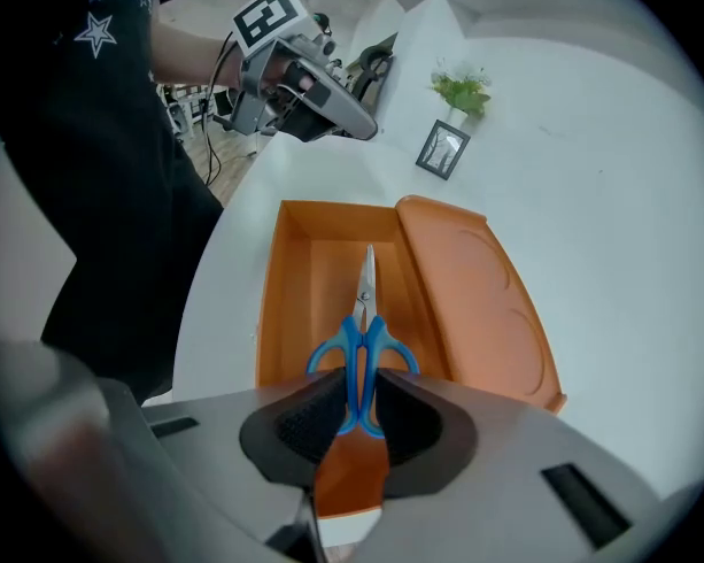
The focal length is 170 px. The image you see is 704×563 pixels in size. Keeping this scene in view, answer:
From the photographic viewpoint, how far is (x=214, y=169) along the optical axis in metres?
1.601

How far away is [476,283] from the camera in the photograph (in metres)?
0.182

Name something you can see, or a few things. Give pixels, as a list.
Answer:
- scissors [365,321]

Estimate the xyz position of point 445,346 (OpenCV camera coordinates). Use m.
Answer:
(0.086, 0.060, 0.143)

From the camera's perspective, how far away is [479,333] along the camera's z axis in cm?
15.0

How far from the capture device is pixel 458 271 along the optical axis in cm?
18.7

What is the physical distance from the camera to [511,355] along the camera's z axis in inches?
5.53

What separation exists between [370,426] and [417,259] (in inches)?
6.60

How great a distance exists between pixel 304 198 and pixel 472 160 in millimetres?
598

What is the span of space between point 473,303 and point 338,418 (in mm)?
174

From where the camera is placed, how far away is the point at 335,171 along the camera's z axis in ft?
1.374

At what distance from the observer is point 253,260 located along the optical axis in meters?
0.237

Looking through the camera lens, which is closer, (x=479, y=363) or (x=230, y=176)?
(x=479, y=363)

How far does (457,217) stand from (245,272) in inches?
12.66

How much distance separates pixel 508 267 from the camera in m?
0.208

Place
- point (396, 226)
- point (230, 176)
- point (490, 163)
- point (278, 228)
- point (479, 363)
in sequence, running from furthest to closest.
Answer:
point (230, 176) → point (490, 163) → point (396, 226) → point (278, 228) → point (479, 363)

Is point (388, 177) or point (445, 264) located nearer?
point (445, 264)

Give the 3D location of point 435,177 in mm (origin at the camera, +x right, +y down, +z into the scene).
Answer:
(309, -388, 550)
